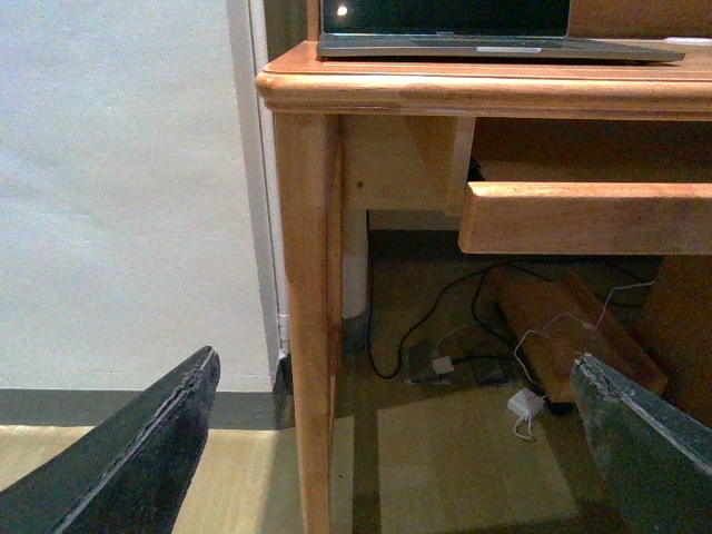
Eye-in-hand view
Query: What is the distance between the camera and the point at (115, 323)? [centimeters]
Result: roughly 78.6 centimeters
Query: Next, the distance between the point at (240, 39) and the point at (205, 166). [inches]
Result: roughly 7.0 inches
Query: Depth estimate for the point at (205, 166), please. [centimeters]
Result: roughly 64.3 centimeters
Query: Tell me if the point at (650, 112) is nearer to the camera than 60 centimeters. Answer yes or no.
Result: yes
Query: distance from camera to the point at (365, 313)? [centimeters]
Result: roughly 108.2 centimeters
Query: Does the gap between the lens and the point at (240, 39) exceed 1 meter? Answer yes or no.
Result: no
